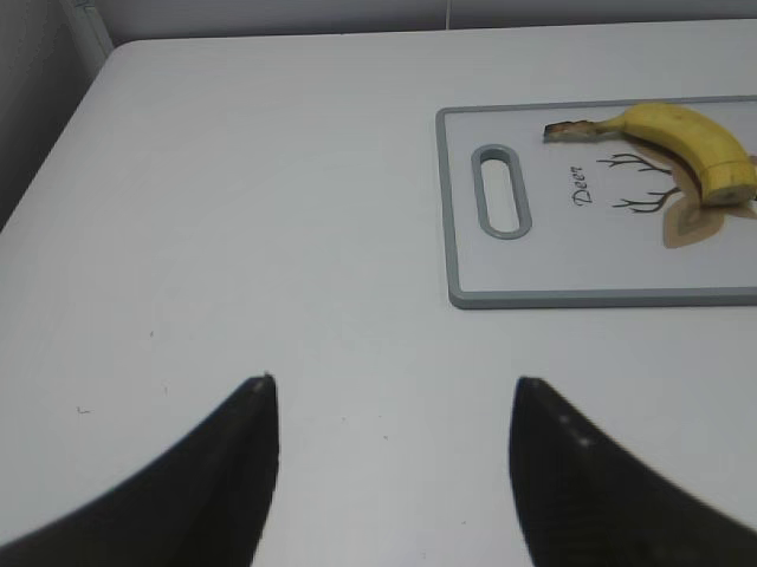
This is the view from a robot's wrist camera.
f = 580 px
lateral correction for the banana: Right by 0.25 meters.
